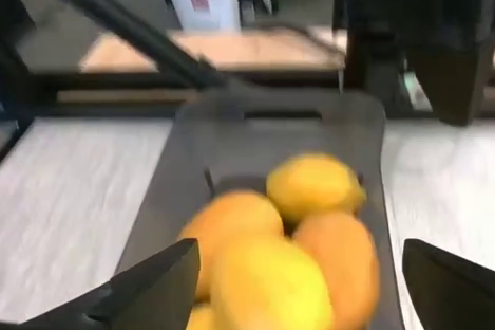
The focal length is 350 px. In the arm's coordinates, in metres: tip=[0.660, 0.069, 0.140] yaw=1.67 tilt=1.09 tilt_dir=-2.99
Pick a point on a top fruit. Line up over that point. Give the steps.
Top fruit: pixel (271, 301)
Where the gripper would land: (308, 308)
Error right in the picture ≈ -0.014 m
Error up in the picture ≈ 0.001 m
Picture right, in the arm's axes = (cos(yaw), sin(yaw)) = (cos(1.67), sin(1.67)) = (-0.099, 0.995)
Picture up, in the arm's axes = (-sin(yaw), cos(yaw)) = (-0.995, -0.099)
Move = error right · picture right + error up · picture up = -0.014 · (-0.099, 0.995) + 0.001 · (-0.995, -0.099) = (0.000, -0.014) m
Goal = tip + move = (0.660, 0.069) + (0.000, -0.014) = (0.660, 0.055) m
Length of the move = √(0.000² + (-0.014)²) = 0.014 m
Lined up before the move (within 0.02 m)? 0.014 < 0.02, so yes
